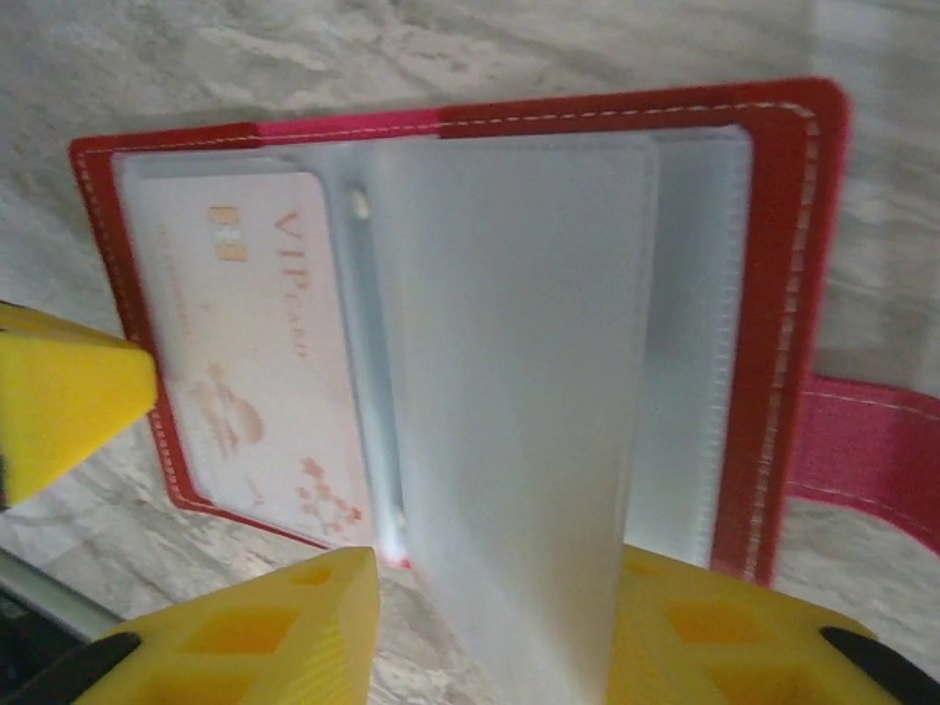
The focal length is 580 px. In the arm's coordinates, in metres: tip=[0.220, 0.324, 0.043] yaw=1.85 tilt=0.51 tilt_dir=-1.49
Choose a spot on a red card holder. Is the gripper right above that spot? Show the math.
Red card holder: at (795, 121)
Spot straight below the gripper: (510, 528)
Gap right in the picture: about 0.036 m
Gap up in the picture: about 0.068 m
Picture right, in the arm's axes = (cos(yaw), sin(yaw)) = (cos(1.85), sin(1.85)) = (-0.276, 0.961)
Picture up, in the arm's axes = (-sin(yaw), cos(yaw)) = (-0.961, -0.276)
Move = gap right * picture right + gap up * picture up = 0.036 * (-0.276, 0.961) + 0.068 * (-0.961, -0.276) = (-0.075, 0.016) m
Goal = tip + move = (0.220, 0.324) + (-0.075, 0.016) = (0.145, 0.340) m
Distance to move = sqrt((-0.075)^2 + 0.016^2) = 0.077 m
Lined up (within 0.02 m)? 0.077 >= 0.02, so no
